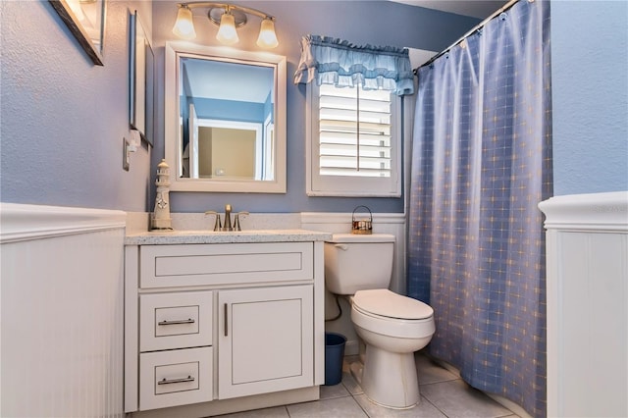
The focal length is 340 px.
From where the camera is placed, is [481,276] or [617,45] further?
[481,276]

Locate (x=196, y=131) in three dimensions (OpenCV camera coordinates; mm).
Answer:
(-693, -455, 2008)

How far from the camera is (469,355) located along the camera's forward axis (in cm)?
170

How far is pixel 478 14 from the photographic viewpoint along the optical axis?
8.18 feet

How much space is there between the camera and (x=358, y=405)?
1615 millimetres

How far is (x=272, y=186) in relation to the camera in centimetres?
211

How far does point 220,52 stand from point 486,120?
154cm

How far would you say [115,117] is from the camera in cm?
123

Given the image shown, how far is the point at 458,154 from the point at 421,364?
1.27m

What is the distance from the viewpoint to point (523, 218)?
145 centimetres

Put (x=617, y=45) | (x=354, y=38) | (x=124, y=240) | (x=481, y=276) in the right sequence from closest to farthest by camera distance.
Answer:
(x=617, y=45)
(x=124, y=240)
(x=481, y=276)
(x=354, y=38)

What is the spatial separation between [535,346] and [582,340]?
777 mm

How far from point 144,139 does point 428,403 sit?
192cm

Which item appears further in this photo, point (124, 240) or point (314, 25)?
point (314, 25)

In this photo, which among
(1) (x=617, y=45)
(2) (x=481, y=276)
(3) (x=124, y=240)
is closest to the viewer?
(1) (x=617, y=45)

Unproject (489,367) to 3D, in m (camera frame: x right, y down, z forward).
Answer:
(0.82, 0.74, 1.58)

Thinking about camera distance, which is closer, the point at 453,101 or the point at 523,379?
the point at 523,379

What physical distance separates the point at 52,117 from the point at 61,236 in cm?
27

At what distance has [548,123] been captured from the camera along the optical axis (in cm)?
134

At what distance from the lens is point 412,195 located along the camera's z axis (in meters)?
2.24

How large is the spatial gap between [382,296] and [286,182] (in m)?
0.89

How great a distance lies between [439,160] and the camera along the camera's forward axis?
2025 mm

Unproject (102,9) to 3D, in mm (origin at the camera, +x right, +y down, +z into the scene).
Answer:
(-657, -620, 1056)
